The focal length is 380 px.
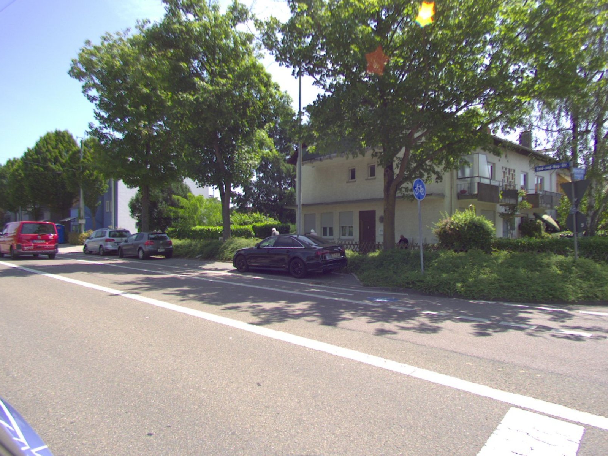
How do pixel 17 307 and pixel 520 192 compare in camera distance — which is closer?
pixel 17 307

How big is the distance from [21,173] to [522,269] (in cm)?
6281

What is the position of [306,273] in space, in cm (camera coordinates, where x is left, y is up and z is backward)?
(-9, -146, -1253)

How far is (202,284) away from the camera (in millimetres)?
10987

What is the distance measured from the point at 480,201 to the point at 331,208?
9458 mm

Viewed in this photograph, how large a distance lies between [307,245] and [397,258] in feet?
9.90

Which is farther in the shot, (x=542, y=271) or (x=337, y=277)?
(x=337, y=277)

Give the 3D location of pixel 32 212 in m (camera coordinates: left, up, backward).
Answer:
(39.19, 2.09, -55.32)

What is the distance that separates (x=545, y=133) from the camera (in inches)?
664

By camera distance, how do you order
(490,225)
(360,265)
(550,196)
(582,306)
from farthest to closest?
1. (550,196)
2. (490,225)
3. (360,265)
4. (582,306)

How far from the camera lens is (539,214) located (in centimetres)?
2433

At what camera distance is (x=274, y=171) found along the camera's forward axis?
41.1m

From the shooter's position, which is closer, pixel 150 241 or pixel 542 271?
pixel 542 271

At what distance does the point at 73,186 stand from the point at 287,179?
2251 cm

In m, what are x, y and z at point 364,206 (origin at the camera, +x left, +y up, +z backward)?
(-3.68, 1.25, -22.88)

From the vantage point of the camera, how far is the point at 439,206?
62.5ft

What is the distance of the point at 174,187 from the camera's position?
3389cm

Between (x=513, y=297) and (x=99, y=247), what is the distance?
2392cm

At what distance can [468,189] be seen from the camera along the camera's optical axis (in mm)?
20167

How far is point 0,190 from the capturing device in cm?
5952

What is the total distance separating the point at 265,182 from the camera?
42.0 meters

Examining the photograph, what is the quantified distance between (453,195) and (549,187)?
47.0 ft

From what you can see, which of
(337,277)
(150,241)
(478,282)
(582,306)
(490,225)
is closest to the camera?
(582,306)
